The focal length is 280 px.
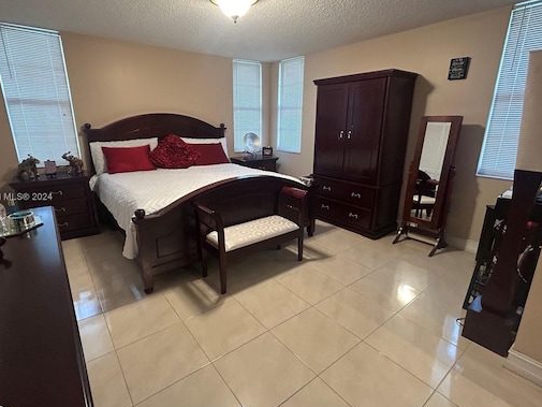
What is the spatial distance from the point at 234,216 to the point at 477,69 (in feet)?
8.89

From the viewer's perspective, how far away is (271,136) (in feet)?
17.0

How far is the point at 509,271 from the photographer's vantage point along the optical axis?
5.64 ft

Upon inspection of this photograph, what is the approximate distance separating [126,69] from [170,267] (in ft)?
9.03

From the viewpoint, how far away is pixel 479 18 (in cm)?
271

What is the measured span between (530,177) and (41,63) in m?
4.42

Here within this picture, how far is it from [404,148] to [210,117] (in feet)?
9.10

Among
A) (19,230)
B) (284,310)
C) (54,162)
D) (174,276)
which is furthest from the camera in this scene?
(54,162)

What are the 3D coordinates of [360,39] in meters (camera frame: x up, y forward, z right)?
(2.02, 3.49, 1.08)

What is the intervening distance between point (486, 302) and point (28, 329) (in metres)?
2.26

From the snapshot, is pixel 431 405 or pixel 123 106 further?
pixel 123 106

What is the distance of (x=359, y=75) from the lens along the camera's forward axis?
3.12m

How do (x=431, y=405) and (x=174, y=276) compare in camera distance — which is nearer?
(x=431, y=405)

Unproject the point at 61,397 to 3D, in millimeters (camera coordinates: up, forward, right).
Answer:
(-406, 584, -440)

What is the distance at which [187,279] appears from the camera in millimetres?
2423

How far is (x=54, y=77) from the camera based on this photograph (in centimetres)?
312

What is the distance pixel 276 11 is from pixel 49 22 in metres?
2.32

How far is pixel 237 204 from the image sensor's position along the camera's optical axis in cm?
257

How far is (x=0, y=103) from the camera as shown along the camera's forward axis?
113 inches

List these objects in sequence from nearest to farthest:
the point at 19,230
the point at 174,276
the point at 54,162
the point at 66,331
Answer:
1. the point at 66,331
2. the point at 19,230
3. the point at 174,276
4. the point at 54,162

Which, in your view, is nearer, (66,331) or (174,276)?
(66,331)

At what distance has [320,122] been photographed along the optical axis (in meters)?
3.63

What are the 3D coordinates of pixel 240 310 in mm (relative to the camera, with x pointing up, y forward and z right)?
(-771, 2060, -224)
